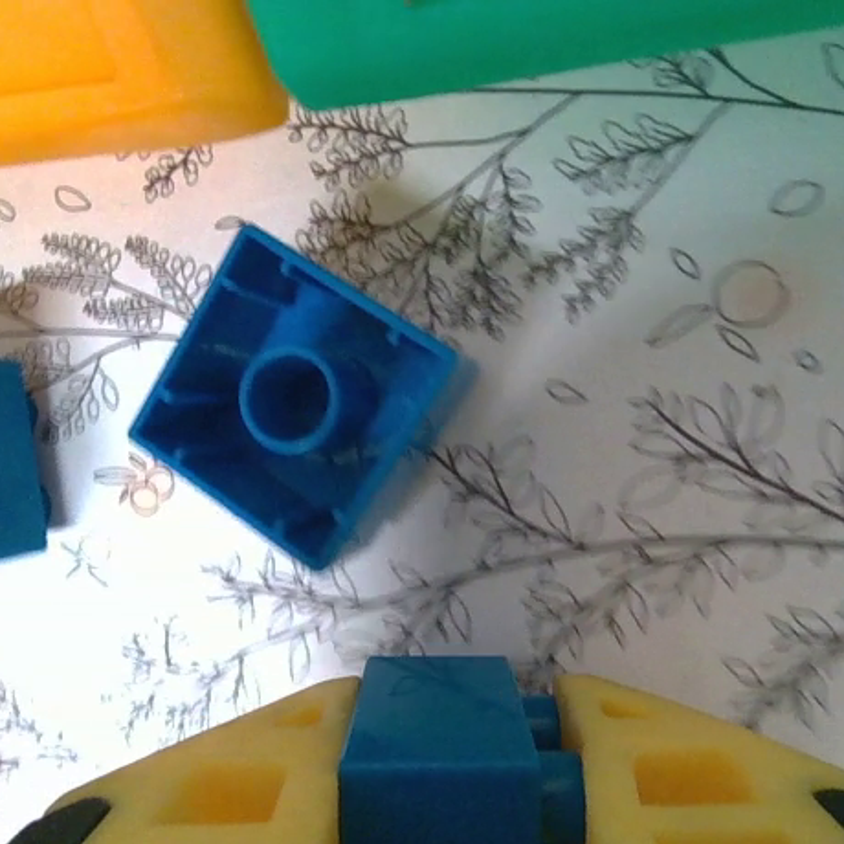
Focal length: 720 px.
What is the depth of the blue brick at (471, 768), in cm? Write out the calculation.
Actual span ~ 2.3 cm
Opposite edges: (340, 768), (580, 768)
Span in pixels = 580 - 340 = 240 px
Depth = focal length * actual span / span in pixels = 720 * 2.3 / 240 = 6.9 cm
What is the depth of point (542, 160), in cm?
10.2
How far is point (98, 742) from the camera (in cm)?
11.9
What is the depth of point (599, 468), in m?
0.101
